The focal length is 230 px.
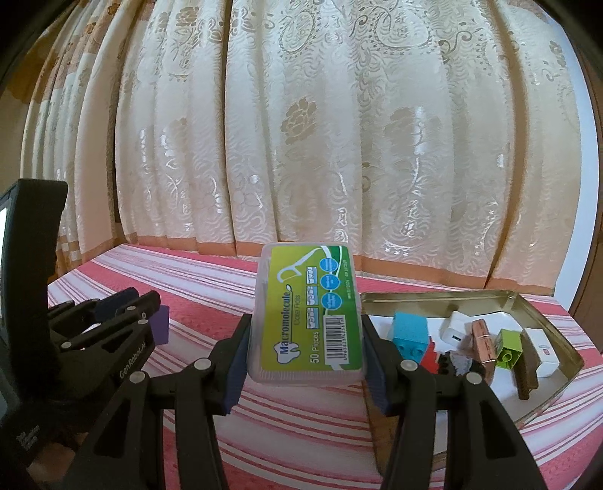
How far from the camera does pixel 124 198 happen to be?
0.47 metres

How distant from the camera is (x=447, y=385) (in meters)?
0.06

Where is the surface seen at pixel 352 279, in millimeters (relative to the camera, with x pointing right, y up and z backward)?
(25, -10, -116)

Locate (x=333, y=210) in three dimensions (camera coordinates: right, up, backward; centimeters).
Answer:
(4.9, 8.2, -37.6)

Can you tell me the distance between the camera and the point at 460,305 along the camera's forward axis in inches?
10.84

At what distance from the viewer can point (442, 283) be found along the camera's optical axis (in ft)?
1.28

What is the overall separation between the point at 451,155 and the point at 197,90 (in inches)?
18.02

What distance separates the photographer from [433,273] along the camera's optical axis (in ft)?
1.26

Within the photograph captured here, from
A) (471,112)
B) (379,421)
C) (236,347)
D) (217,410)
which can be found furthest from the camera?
(471,112)

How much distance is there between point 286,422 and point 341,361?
118 millimetres

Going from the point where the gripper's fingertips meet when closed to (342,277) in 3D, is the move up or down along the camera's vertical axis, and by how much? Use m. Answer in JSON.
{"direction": "up", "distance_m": 0.027}

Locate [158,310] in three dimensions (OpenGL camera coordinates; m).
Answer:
(-0.126, -0.044, -0.168)

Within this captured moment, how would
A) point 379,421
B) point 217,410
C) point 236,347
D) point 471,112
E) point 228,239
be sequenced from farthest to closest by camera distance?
1. point 228,239
2. point 471,112
3. point 379,421
4. point 236,347
5. point 217,410

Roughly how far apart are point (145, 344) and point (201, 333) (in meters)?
0.16

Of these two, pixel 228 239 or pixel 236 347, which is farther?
pixel 228 239

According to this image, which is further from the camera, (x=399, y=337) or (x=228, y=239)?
(x=228, y=239)

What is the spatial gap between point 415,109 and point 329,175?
0.18 metres

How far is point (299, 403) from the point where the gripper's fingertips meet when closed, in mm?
102

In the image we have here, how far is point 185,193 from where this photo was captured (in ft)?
1.40

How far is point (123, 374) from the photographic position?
2.86 inches

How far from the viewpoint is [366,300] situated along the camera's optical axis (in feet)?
0.86

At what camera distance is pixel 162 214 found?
456 millimetres

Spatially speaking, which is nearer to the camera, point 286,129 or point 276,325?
point 276,325

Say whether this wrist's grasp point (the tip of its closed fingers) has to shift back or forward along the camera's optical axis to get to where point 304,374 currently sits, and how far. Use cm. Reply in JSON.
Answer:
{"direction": "back", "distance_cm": 4.3}

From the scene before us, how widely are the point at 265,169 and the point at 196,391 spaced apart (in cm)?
36.8

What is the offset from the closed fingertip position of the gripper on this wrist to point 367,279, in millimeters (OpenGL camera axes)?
(112, 1, -272)
